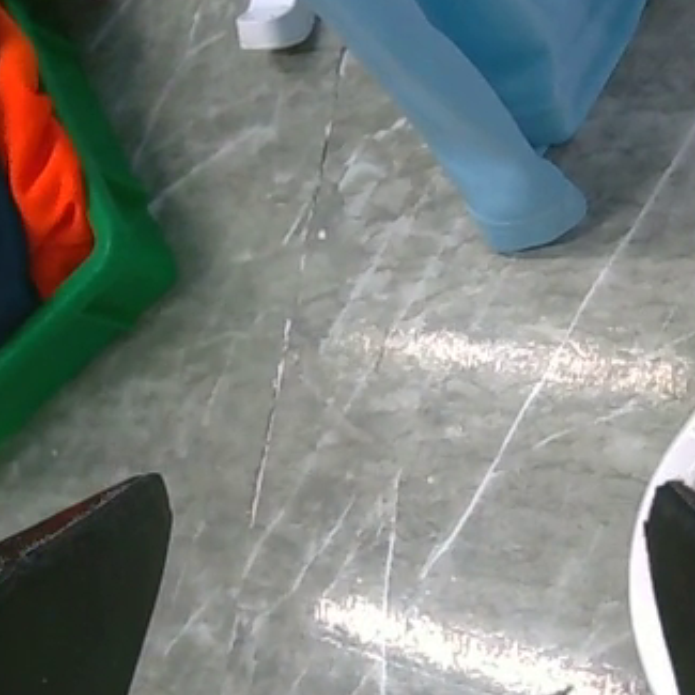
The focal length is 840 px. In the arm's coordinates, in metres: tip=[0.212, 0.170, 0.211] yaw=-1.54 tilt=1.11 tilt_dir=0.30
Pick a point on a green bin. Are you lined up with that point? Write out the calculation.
Green bin: at (11, 390)
Going straight down, the gripper lands at: (668, 520)
Offset right in the image ≈ -0.336 m
Offset up in the image ≈ 0.069 m
Image right, in the arm's axes = (cos(yaw), sin(yaw)) = (cos(-1.54), sin(-1.54)) = (0.031, -1.000)
Image up, in the arm's axes = (-sin(yaw), cos(yaw)) = (1.000, 0.031)
Move = offset right × image right + offset up × image up = -0.336 × (0.031, -1.000) + 0.069 × (1.000, 0.031) = (0.059, 0.338) m
Goal = tip + move = (0.212, 0.170) + (0.059, 0.338) = (0.271, 0.508) m
Distance to move = √(0.059² + 0.338²) = 0.343 m
Lined up (within 0.02 m)? 0.343 ≥ 0.02, so no
